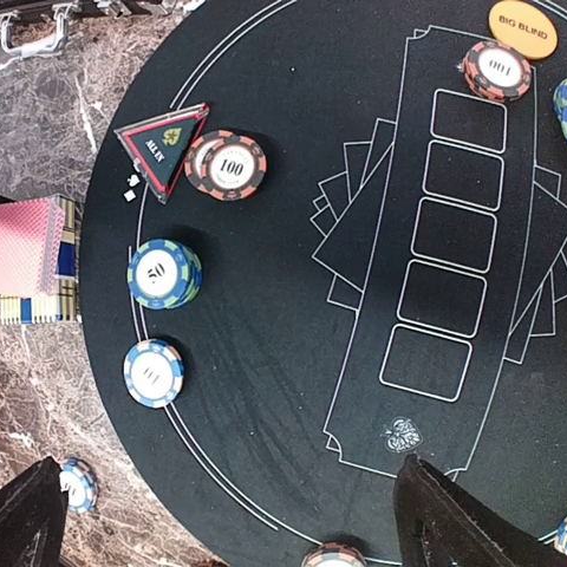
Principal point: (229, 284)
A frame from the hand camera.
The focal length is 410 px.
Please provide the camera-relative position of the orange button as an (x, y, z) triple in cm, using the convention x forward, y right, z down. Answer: 17.8, 19.1, -16.7
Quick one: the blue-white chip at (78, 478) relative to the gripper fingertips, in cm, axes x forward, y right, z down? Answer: 16.2, -10.9, 8.9
